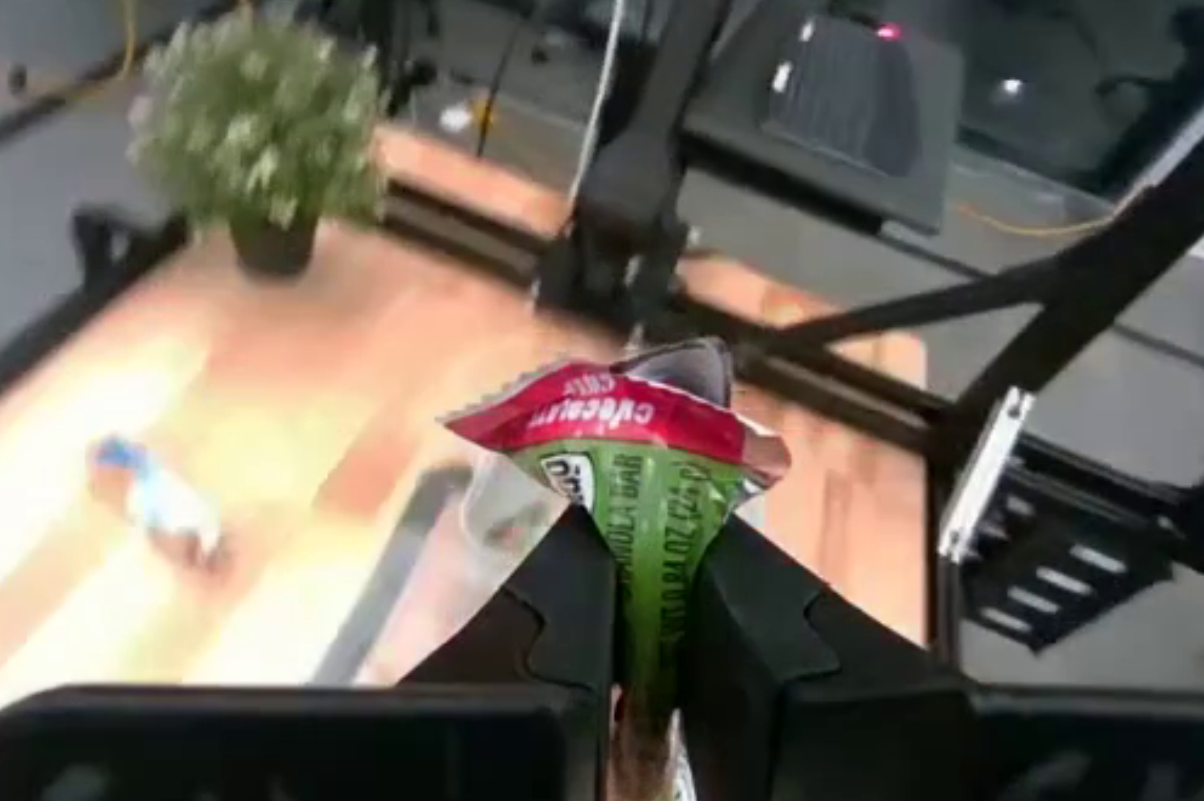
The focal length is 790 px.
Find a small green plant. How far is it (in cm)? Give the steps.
Location: (253, 115)
Endpoints: (132, 123), (375, 123)
Size in pixels = 375 - 132 = 243 px
Actual size ≈ 18.5 cm
Depth = focal length · actual size / size in pixels = 790 · 18.5 / 243 = 60.1 cm
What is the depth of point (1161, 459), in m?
2.259
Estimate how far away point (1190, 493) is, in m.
0.729
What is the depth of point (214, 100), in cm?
56.7
